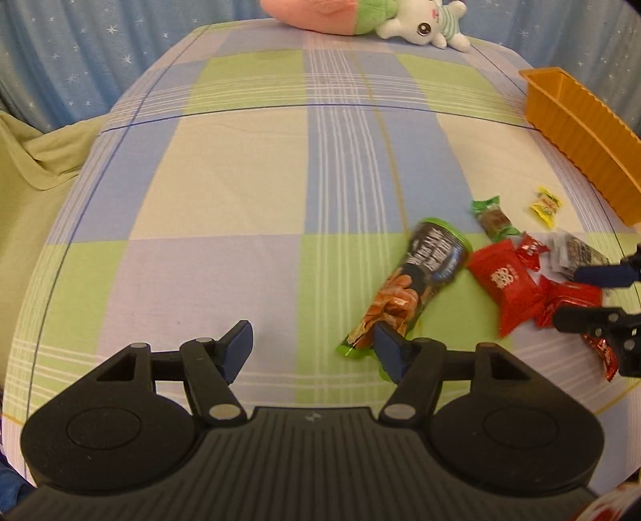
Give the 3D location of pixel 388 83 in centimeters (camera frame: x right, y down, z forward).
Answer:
(9.7, -21.8, 33.1)

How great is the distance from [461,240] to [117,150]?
361 millimetres

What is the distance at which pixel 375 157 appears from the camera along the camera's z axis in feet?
0.846

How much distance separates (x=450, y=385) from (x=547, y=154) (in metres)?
0.319

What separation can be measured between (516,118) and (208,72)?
44.4cm

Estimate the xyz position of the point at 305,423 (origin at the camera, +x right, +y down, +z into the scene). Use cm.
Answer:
(-0.2, 3.7, 5.7)

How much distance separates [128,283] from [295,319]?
0.431ft

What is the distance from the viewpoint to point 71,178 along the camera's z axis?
0.728 meters

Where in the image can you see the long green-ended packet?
[416, 289]

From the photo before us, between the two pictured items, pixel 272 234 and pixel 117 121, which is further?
pixel 117 121

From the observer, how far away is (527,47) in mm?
561

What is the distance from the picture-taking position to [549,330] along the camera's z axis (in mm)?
170

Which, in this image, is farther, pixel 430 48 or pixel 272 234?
pixel 430 48

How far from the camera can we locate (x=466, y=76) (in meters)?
0.362

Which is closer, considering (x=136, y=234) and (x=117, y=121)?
(x=136, y=234)

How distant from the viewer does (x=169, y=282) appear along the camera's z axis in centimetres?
19.7

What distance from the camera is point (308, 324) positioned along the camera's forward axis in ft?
0.599

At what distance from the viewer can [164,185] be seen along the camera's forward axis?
0.806 ft
